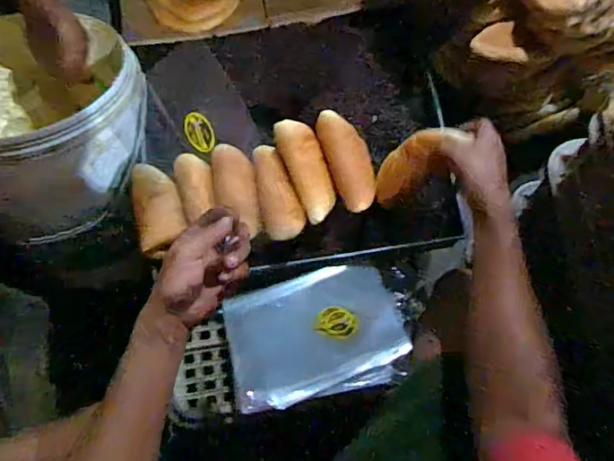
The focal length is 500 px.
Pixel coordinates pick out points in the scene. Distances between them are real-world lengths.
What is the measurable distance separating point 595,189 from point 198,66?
1.957 ft

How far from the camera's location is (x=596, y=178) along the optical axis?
544 mm

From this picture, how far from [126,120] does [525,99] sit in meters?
0.702

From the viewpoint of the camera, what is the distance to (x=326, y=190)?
69.7 centimetres

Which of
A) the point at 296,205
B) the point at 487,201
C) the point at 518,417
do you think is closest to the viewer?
the point at 518,417

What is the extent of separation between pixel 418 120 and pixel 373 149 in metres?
0.089

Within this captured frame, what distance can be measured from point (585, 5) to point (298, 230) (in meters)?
0.597

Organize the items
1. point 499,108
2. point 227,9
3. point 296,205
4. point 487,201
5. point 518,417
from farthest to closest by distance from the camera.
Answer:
point 499,108 > point 227,9 > point 296,205 > point 487,201 > point 518,417

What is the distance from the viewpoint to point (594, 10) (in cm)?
81.1

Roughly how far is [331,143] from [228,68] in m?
0.244

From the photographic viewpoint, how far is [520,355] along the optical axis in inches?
19.30

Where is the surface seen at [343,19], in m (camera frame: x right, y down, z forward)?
(0.061, -0.350, 0.826)

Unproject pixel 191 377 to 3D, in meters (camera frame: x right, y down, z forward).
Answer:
(-0.166, 0.210, 0.714)

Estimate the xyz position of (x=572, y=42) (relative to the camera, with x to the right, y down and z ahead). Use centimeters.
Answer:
(45.4, -32.1, 85.3)

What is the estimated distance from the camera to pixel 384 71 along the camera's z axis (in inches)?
31.65

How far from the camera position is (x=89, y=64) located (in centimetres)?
75.4

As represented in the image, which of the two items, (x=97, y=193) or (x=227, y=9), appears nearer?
(x=97, y=193)

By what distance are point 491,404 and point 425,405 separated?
5.97 inches

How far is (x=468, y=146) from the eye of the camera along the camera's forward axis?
59.6 cm

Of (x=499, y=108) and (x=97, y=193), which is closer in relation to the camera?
(x=97, y=193)

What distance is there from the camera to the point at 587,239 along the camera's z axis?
0.560 metres

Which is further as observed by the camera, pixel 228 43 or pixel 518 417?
pixel 228 43

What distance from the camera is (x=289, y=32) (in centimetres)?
82.8
